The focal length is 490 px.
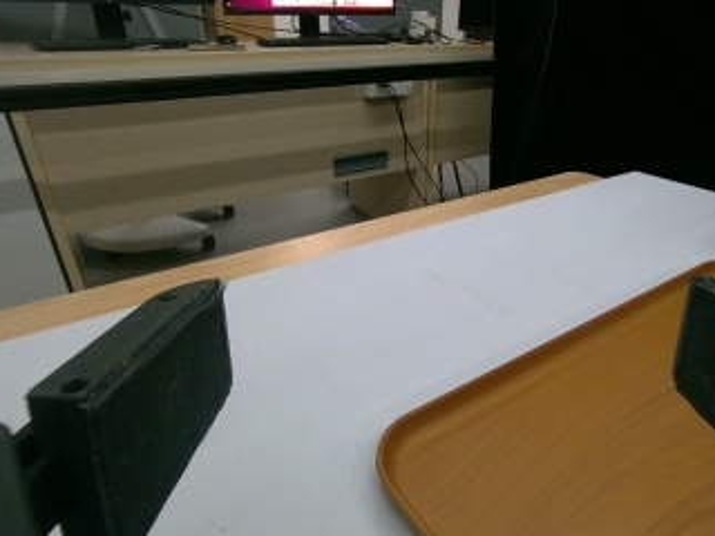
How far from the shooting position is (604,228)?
1.612 feet

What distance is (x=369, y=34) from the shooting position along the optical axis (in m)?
1.720

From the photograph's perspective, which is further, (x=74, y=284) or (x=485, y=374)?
(x=74, y=284)

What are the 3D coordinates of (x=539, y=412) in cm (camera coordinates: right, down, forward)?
(10.2, 8.1, 26.3)

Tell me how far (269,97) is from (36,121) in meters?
0.545

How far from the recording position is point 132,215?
1360mm

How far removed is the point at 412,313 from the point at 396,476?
151mm

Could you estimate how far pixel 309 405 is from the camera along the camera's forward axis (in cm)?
28.3

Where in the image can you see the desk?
[237,101]

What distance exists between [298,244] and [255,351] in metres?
0.205

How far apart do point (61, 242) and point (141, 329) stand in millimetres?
1406

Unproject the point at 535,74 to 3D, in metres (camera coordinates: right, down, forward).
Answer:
(0.508, -0.552, 1.338)

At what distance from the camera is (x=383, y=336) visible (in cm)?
34.0

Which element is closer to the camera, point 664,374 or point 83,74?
point 664,374

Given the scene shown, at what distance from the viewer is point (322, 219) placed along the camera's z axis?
2171 millimetres

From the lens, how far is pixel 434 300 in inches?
14.96

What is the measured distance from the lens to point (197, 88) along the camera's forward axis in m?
1.021

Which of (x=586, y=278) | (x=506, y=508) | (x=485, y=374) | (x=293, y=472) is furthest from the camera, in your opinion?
(x=586, y=278)
